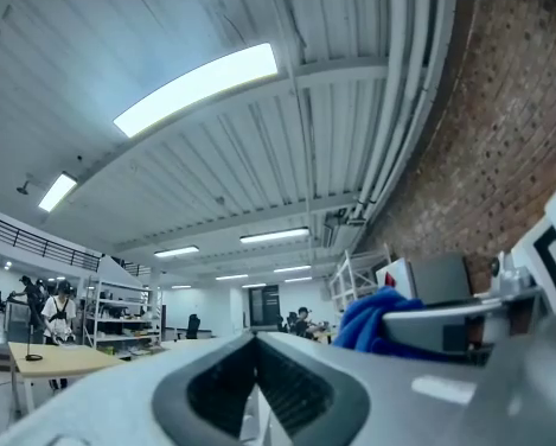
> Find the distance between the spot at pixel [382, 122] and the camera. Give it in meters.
1.241 meters
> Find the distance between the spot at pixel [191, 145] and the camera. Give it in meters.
1.606 meters
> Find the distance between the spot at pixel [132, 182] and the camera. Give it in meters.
1.804 meters
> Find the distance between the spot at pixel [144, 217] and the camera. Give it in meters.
2.544 meters
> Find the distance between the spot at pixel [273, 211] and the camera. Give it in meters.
2.859 meters
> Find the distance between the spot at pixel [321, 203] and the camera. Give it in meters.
2.741 meters
